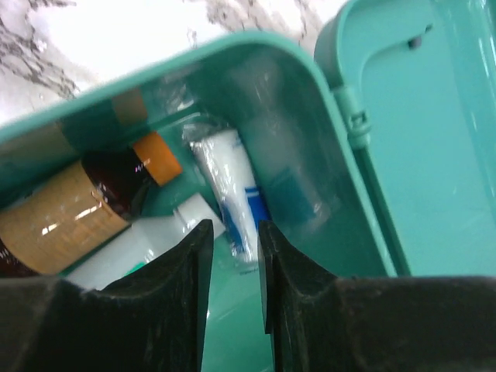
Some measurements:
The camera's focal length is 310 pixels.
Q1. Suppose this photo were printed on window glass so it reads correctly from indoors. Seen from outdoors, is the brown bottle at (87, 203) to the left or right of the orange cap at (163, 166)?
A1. right

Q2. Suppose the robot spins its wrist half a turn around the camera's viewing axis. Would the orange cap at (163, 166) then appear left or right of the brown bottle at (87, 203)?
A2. left

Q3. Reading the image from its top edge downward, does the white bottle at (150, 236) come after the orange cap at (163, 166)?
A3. yes

